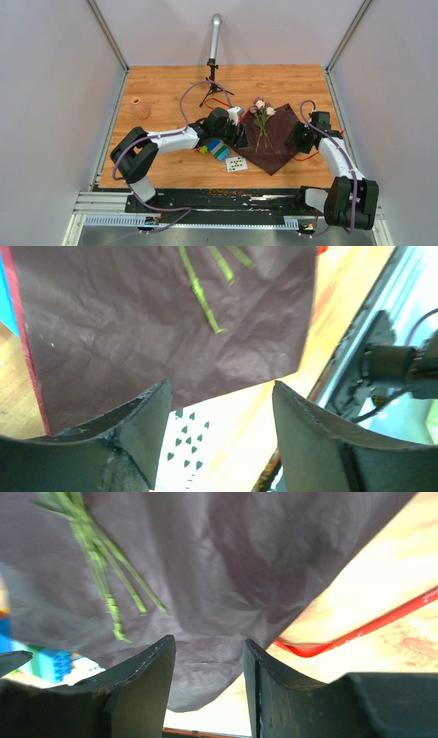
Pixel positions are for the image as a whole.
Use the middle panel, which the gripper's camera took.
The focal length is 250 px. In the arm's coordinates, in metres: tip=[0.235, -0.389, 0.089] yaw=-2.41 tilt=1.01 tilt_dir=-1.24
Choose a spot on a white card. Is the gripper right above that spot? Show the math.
White card: at (186, 452)
Going straight down, the gripper lands at: (177, 376)
Offset right in the image: about 0.016 m
Offset up in the image: about -0.071 m
Image right, in the arm's axes = (cos(yaw), sin(yaw)) = (cos(-2.41), sin(-2.41)) = (-0.744, -0.668)
Image up, in the arm's axes = (-sin(yaw), cos(yaw)) = (0.668, -0.744)
Move = offset right * image right + offset up * image up = 0.016 * (-0.744, -0.668) + (-0.071) * (0.668, -0.744) = (-0.059, 0.042) m
Target = tip + move = (0.235, -0.389) + (-0.059, 0.042) = (0.176, -0.347) m
Distance to move = sqrt((-0.059)^2 + 0.042^2) = 0.072 m
Lined up (within 0.02 m)? 0.072 >= 0.02, so no
